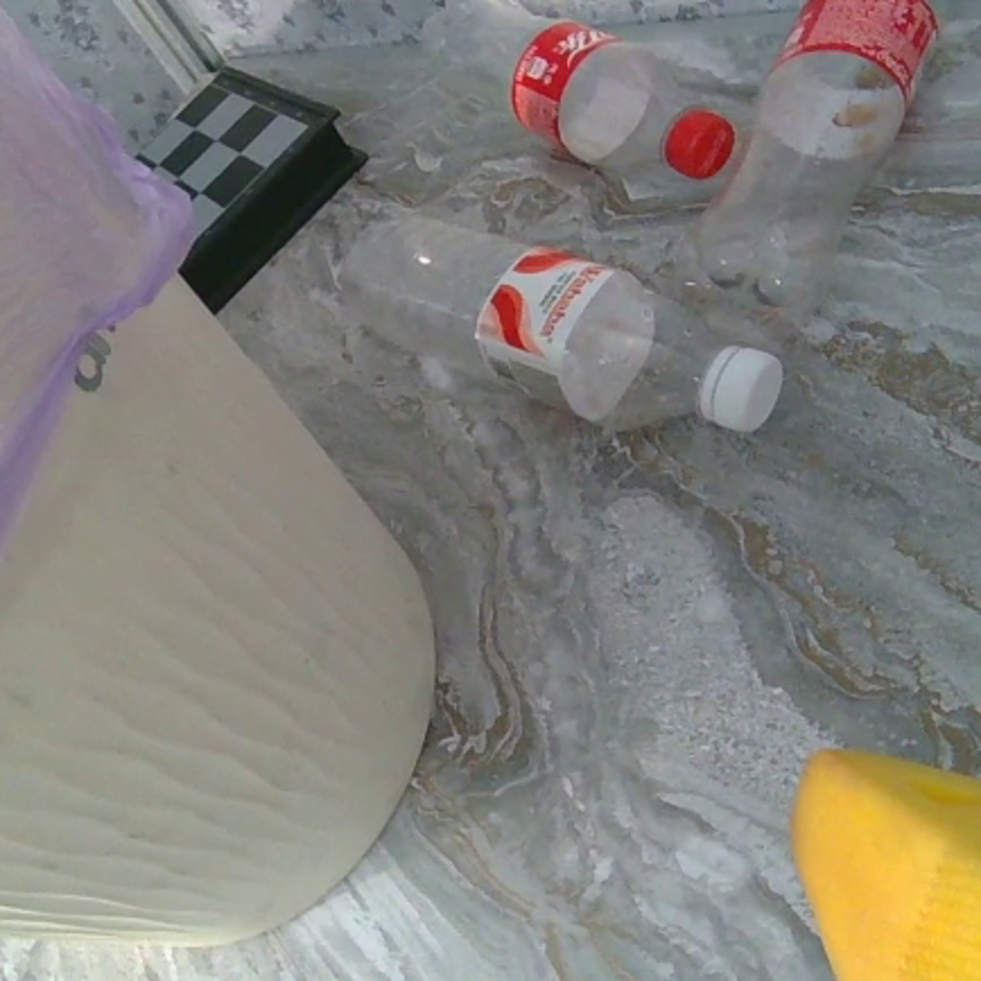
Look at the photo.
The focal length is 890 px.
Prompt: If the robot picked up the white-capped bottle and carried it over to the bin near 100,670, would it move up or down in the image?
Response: Down.

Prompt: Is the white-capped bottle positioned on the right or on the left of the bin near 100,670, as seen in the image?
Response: Right.

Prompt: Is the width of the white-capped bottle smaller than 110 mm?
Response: Yep.

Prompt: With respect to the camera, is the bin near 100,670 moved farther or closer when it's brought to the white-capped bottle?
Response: Farther.

